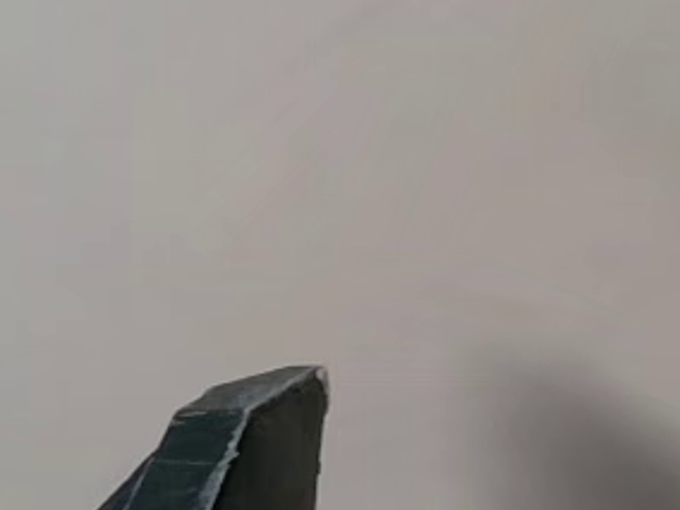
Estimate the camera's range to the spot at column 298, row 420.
Depth: 9.8 cm.
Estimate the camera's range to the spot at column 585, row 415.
Depth: 11.8 cm.
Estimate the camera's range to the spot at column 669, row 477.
Depth: 10.7 cm.
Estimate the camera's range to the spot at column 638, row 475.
Depth: 11.0 cm.
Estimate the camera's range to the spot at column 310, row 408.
Depth: 10.6 cm.
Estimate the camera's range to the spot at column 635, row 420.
Depth: 11.3 cm.
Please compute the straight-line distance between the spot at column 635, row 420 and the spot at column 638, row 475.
Best guess: 0.7 cm.
